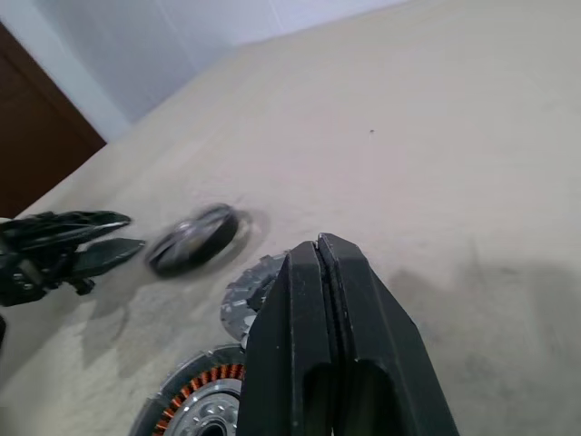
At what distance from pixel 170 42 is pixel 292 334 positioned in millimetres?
1054

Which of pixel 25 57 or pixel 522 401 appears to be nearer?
pixel 522 401

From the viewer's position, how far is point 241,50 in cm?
81.3

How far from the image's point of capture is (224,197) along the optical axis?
1.166 feet

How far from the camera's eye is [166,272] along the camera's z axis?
11.87 inches

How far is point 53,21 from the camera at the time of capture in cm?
90.0

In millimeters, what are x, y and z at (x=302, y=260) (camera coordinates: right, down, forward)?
(4, 9, 82)

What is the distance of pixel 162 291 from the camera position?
0.956ft

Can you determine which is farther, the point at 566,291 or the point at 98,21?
the point at 98,21

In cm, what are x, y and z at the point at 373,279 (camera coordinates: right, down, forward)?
(1.8, 1.3, 7.4)

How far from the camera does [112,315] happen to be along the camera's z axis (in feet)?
0.969

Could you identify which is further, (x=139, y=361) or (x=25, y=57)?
(x=25, y=57)

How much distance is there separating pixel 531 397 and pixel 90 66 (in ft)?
3.738

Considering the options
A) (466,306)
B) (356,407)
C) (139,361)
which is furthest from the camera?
(139,361)

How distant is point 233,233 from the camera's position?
30.3 centimetres

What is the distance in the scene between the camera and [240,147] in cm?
41.8

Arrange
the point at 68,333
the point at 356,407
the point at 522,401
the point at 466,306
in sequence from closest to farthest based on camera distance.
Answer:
1. the point at 356,407
2. the point at 522,401
3. the point at 466,306
4. the point at 68,333

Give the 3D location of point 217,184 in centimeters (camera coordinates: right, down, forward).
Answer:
(-7.4, -3.6, 37.9)

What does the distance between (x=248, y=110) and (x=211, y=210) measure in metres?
0.201

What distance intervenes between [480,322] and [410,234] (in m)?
0.068

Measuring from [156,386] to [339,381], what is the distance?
20.1cm

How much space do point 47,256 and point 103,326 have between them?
7.0cm

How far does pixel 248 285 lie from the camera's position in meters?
0.231
